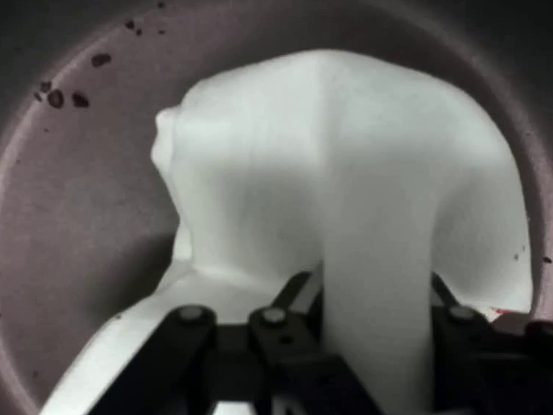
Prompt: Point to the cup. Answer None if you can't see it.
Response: None

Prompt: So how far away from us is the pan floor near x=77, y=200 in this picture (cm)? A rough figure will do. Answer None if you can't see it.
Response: 21 cm

